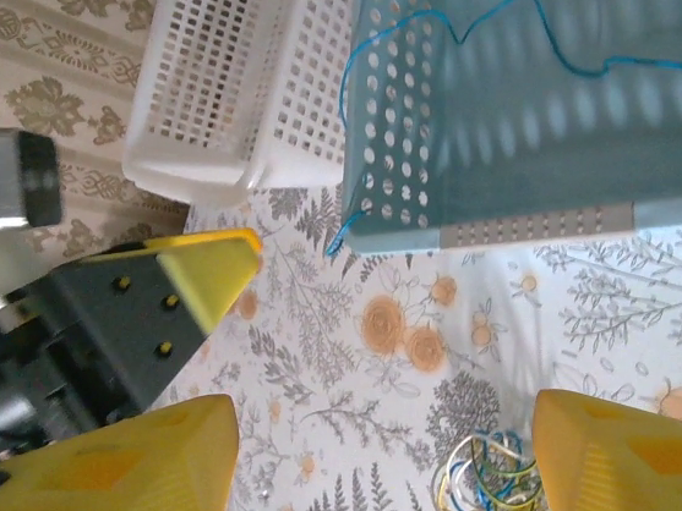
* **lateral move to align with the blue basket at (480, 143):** right by 6.4 centimeters
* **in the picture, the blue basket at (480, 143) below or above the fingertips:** above
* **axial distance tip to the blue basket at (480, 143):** 22.6 centimeters
